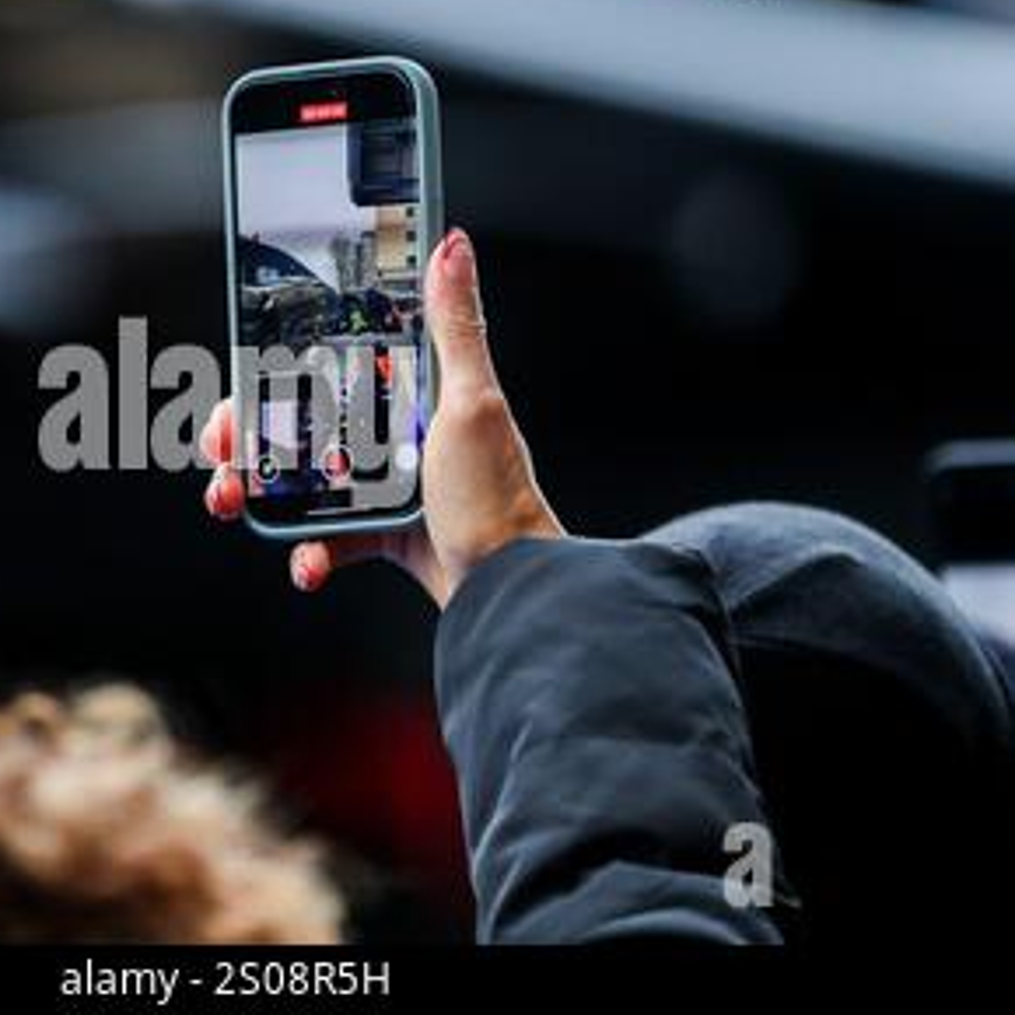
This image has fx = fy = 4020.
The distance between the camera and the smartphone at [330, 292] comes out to 1.3 metres.
